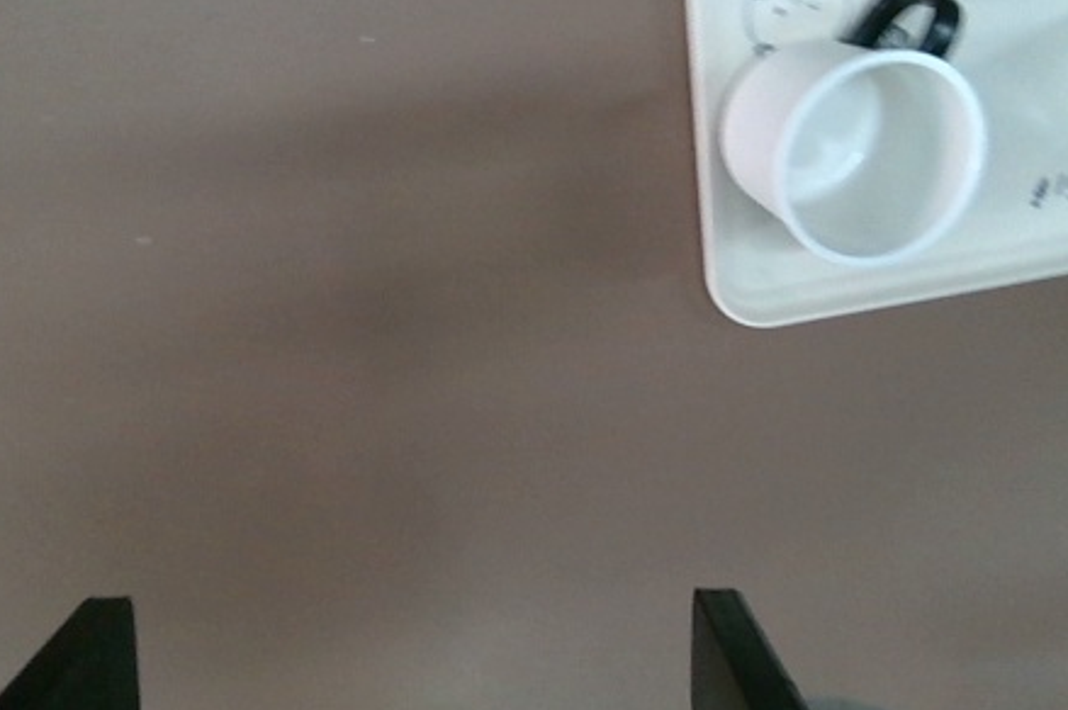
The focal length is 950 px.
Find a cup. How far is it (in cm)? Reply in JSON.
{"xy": [852, 137], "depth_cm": 48.7}
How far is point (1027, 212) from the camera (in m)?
0.513
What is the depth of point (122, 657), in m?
0.146
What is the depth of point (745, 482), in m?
0.547
